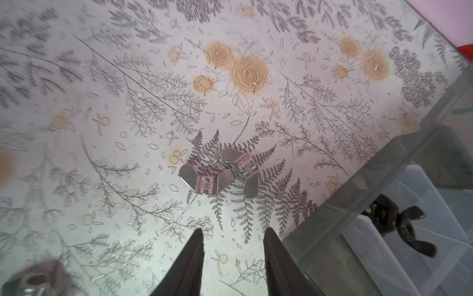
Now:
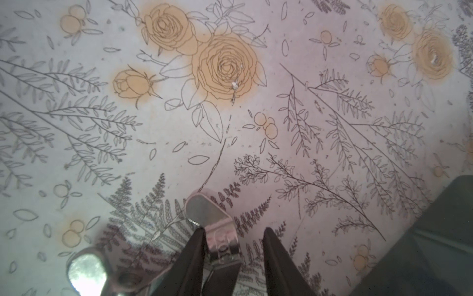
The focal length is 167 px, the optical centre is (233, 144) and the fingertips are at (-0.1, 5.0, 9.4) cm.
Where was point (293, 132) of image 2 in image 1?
[288, 109]
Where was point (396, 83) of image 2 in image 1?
[351, 82]
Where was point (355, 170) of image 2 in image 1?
[327, 132]
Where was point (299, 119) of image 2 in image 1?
[292, 102]
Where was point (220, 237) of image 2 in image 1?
[244, 161]
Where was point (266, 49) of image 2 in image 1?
[272, 64]
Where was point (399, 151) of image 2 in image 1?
[355, 122]
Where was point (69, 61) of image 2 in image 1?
[172, 72]
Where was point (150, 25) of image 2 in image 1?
[211, 54]
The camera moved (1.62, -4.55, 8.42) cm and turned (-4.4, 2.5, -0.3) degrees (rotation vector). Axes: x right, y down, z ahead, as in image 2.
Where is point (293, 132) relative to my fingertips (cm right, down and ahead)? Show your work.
Same point in image 1: (288, 109)
Lens distortion: small, but non-square pixels can throw off triangulation
Estimated depth ≈ 11.3 cm
Right of the camera = (x − centre x) × depth / focal length = (293 − 233) × 11.3 / 167 = 4.1 cm
Down from the camera = (y − centre y) × depth / focal length = (132 − 144) × 11.3 / 167 = -0.8 cm
Offset = (right, down, depth) − fingertips = (4.1, -0.8, 11.3) − (-0.1, 5.0, 9.4) = (4.2, -5.8, 1.9) cm
If I closed now, would that point be between the fingertips? no
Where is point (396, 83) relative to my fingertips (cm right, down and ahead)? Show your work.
Same point in image 1: (351, 82)
Lens distortion: small
With the camera's turn undone = (351, 82) rotated by (4.4, -2.5, 0.3) degrees = (344, 70)
Parallax in x = 344 − 396 = -52 px
Pixels from centre = 344 − 233 = 111 px
Depth = (focal length × move right − pixels from centre × move ahead) / parallax = (167 × 1.62 − 111 × 8.42) / (-52) = (270.54 − 934.62) / (-52) = -664.08 / (-52) = 12.8 cm
Right of the camera ≈ 12.5 cm
Down from the camera ≈ -4.4 cm
Offset = (right, down, depth) − fingertips = (12.5, -4.4, 12.8) − (-0.1, 5.0, 9.4) = (12.6, -9.4, 3.4) cm
If I closed now, would that point be between the fingertips? no
